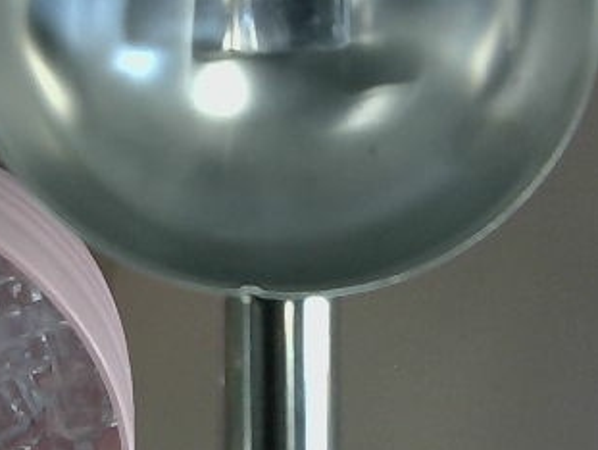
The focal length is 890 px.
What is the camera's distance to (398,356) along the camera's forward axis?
0.380m

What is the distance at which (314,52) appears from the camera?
0.439 ft

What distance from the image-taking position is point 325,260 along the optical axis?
128 millimetres

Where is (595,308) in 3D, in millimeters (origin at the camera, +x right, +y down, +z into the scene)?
(114, 32, 366)

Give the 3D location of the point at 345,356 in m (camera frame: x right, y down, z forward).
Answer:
(0.019, 0.054, 0.381)

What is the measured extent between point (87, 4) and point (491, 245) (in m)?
0.248

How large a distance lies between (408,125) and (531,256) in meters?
0.236

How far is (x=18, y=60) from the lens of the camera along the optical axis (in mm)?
131

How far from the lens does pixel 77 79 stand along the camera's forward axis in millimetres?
132

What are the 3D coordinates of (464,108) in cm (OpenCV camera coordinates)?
(2.5, -1.7, 13.5)

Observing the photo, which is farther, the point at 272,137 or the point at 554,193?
the point at 554,193

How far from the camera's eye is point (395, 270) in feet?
0.432

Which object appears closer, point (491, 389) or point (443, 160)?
point (443, 160)

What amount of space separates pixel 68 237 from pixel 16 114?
6.80 inches

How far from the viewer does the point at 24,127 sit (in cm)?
12.9

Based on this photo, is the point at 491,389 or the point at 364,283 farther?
the point at 491,389

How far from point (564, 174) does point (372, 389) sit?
12.1 cm

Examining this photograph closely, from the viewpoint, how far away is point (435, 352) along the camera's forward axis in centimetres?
37.9

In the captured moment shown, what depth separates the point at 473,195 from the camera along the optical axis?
0.133 metres

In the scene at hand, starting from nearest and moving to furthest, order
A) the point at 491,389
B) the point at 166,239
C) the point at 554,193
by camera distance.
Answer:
the point at 166,239
the point at 554,193
the point at 491,389

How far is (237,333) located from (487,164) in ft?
0.145

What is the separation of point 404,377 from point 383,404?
0.054ft

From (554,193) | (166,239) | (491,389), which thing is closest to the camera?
(166,239)
